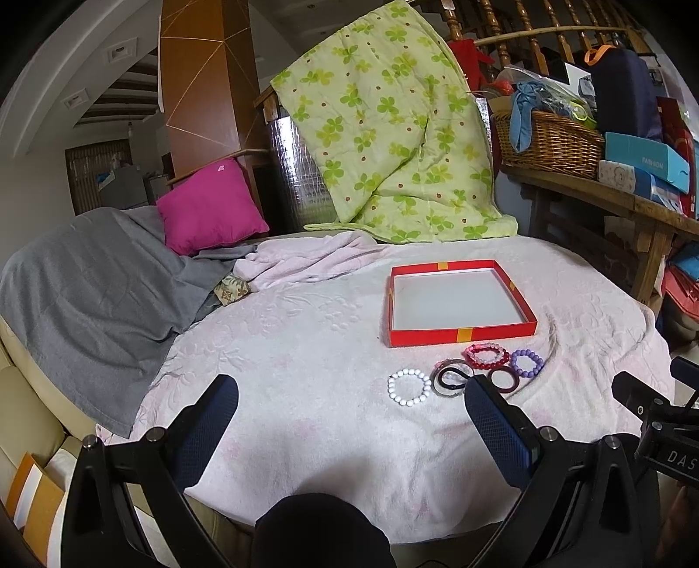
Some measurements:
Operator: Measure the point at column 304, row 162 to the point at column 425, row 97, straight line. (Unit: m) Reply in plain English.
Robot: Taking depth into account, the point at column 304, row 162 and the point at column 425, row 97 are 0.634 metres apart.
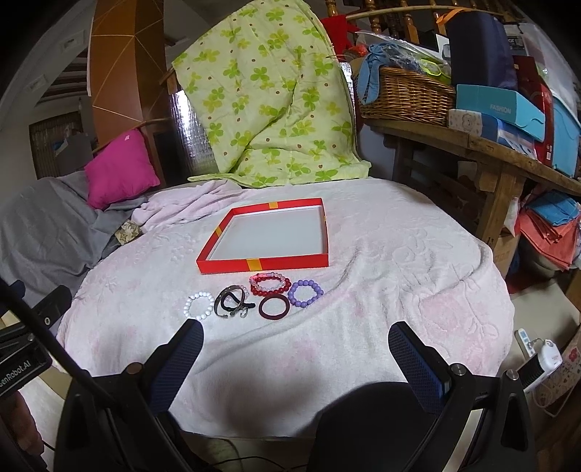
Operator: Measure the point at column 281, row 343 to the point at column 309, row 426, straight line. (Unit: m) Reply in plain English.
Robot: Taking depth into account, the point at column 281, row 343 and the point at column 309, row 426 are 0.125 metres apart.
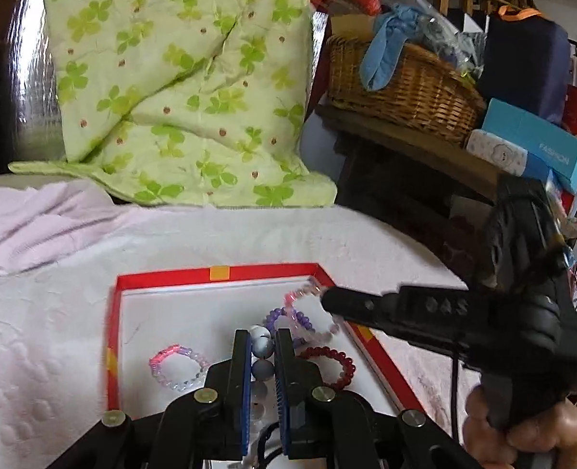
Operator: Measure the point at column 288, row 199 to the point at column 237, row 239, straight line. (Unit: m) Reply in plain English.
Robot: Taking depth into account, the point at column 288, row 199 and the point at column 237, row 239 are 0.221 metres apart.
